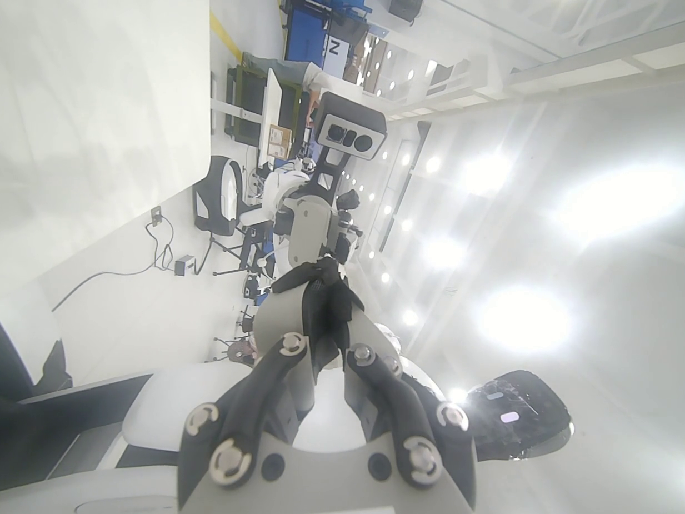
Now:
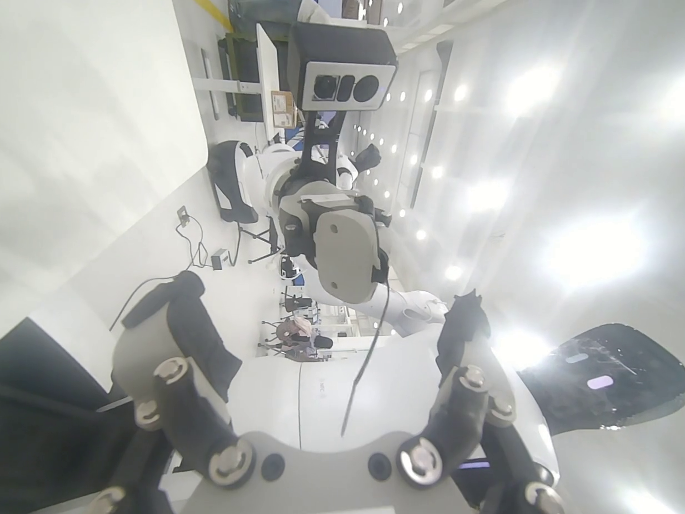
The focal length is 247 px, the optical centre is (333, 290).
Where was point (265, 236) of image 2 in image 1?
[237, 252]
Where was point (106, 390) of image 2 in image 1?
[34, 381]
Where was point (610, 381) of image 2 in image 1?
[516, 416]
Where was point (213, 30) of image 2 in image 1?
[226, 59]
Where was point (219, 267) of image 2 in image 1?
[181, 273]
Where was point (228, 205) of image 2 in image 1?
[205, 214]
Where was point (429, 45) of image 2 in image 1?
[411, 120]
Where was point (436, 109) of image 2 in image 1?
[411, 172]
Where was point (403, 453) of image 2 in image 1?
on the gripper
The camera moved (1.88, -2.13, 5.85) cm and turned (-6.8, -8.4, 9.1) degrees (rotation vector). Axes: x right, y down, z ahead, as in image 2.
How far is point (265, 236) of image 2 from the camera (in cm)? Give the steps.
In image 1: (237, 252)
Lens distortion: small
With the camera's turn undone = (237, 252) rotated by (6.8, 8.4, -9.1) degrees = (268, 237)
Shift in x = 268 - 265 = 3 px, too small to triangulate
Estimated depth ≈ 365.1 cm
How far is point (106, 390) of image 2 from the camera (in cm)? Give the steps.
In image 1: (34, 381)
Lens distortion: small
With the camera's turn undone = (34, 381) rotated by (6.8, 8.4, -9.1) degrees = (132, 374)
Shift in x = 132 - 106 = 26 px
Pixels from centre = 132 - 333 = -201 px
Depth = (focal length · move right - pixels from centre · move ahead) / shift = (247 · 1.88 - (-201) · 5.85) / 26 = (464.36 - (-1175.85)) / 26 = 1640.21 / 26 = 63.1 cm
